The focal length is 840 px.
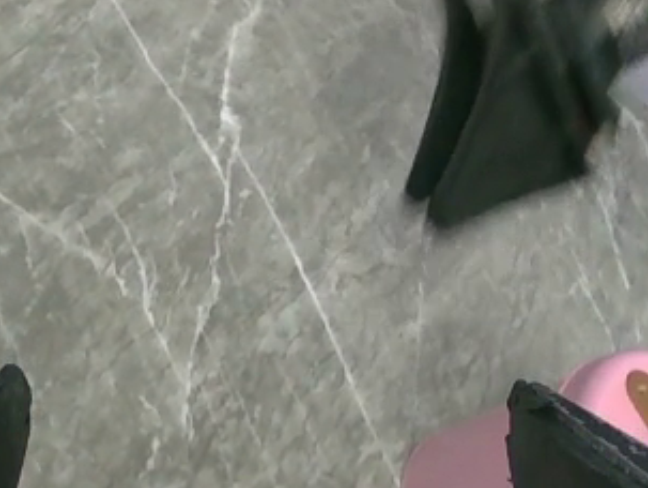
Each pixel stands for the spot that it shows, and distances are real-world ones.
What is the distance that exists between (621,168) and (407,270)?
0.861 ft

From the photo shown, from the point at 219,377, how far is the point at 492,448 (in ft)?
0.520

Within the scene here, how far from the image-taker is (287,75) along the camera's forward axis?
0.599 m

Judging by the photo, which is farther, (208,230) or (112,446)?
(208,230)

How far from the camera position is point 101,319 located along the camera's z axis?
0.461 meters

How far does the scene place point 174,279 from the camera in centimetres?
49.2

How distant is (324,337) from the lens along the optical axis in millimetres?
522

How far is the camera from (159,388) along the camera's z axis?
1.508 ft

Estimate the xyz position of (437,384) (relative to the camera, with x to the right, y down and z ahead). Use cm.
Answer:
(7.4, 9.2, 54.5)

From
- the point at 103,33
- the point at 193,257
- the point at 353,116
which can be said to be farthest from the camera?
the point at 353,116

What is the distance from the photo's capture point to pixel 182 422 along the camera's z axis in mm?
458

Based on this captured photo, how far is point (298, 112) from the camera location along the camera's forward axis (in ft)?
1.933

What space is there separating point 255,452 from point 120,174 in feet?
0.605

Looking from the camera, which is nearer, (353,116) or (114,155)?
(114,155)

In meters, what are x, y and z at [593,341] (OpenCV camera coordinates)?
(0.200, 0.073, 0.625)

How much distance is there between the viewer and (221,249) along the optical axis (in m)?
0.515

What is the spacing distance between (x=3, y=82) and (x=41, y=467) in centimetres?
22.9

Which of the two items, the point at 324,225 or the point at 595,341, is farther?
the point at 595,341

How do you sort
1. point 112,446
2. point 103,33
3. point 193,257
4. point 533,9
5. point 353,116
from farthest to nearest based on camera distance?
point 353,116, point 103,33, point 193,257, point 112,446, point 533,9

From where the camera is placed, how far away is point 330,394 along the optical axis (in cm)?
50.6

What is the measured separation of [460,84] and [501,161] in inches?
2.19

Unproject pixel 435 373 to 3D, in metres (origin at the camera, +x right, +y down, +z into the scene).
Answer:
(0.073, 0.085, 0.548)

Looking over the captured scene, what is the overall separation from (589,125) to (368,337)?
21.0 centimetres
